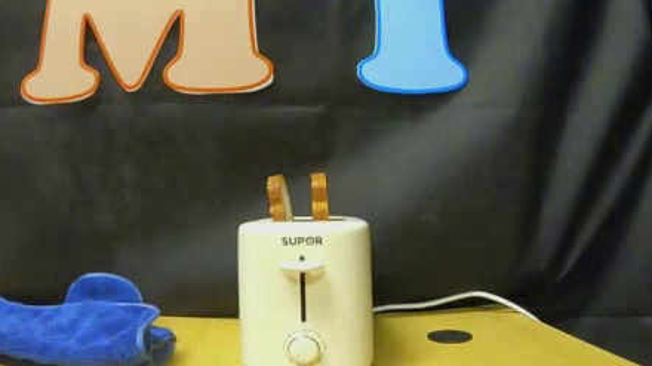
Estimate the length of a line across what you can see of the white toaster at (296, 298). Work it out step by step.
True size ~ 12.5 cm
Endpoints: (239, 300), (371, 296)
Size in the image = sqrt((371 - 239)**2 + (300 - 296)**2) = 132 px
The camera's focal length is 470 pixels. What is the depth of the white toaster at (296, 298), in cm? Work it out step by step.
Depth = focal length * true size / size in the image = 470 * 12.5 / 132 = 44.5 cm
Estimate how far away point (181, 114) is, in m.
0.648
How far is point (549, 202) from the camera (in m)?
0.659
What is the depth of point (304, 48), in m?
0.660
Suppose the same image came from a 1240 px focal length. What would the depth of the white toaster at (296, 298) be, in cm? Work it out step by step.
Depth = focal length * true size / size in the image = 1240 * 12.5 / 132 = 117.4 cm
